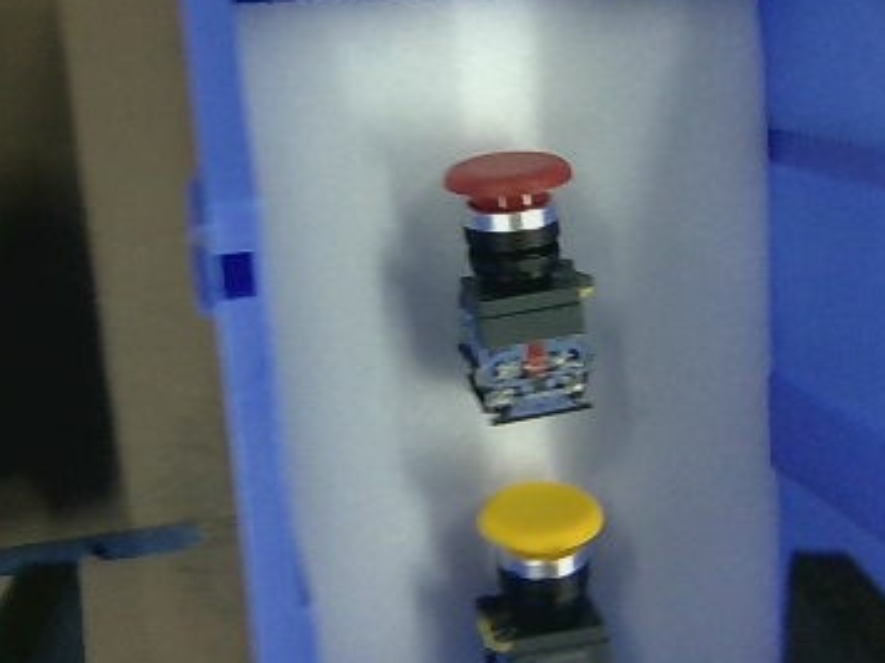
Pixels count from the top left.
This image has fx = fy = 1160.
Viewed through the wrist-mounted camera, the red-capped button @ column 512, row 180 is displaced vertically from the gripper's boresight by 3cm up.
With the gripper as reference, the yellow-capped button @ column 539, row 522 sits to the right.
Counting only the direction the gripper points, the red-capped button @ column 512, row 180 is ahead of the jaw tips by 18cm.
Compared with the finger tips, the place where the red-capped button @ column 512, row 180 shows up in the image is higher.
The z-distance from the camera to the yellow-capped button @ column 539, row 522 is 36cm.
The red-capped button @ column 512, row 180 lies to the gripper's right.
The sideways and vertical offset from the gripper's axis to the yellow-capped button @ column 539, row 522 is 5cm right and 8cm down.
